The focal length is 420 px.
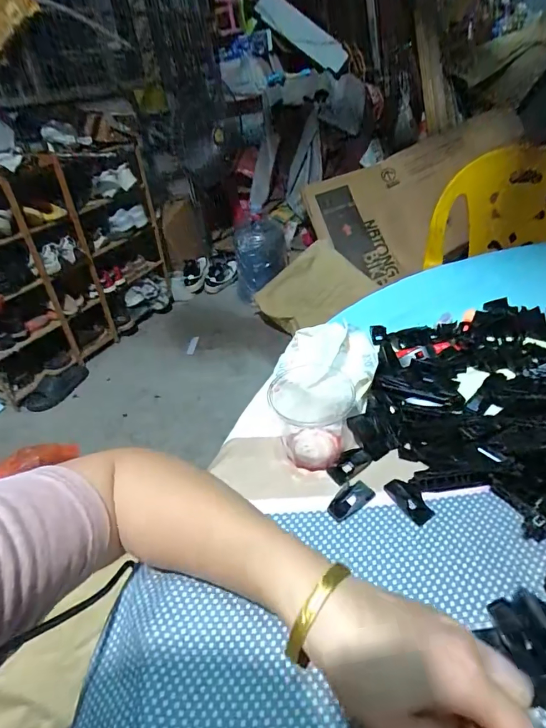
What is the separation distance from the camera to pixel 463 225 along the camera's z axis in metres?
1.488

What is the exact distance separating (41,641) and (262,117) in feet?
8.714

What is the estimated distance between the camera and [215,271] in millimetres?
2661

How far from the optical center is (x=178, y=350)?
2058 millimetres

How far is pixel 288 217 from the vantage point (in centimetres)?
260.3

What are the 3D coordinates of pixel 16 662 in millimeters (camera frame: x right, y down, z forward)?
(-436, 507, 709)

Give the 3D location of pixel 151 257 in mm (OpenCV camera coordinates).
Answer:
(-672, -592, 2315)

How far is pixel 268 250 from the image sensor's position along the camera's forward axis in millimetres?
2239

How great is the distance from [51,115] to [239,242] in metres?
0.989

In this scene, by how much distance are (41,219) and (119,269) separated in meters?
0.501

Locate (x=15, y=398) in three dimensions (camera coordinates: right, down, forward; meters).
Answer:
(-1.174, 0.156, 1.906)

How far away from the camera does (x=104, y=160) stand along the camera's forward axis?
189.7cm

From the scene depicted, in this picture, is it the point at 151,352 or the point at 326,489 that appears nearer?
the point at 326,489

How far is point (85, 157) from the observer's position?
74.62 inches

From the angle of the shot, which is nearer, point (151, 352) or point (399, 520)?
point (399, 520)

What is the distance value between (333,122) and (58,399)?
85.92 inches

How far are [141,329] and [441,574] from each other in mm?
2082

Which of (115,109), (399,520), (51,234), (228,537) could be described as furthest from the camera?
(115,109)

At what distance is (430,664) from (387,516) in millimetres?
142

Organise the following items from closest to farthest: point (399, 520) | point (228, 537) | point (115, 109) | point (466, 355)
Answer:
1. point (228, 537)
2. point (399, 520)
3. point (466, 355)
4. point (115, 109)

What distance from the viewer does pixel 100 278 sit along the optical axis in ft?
6.816

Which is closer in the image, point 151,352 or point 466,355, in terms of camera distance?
point 466,355

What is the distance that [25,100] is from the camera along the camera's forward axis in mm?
1797
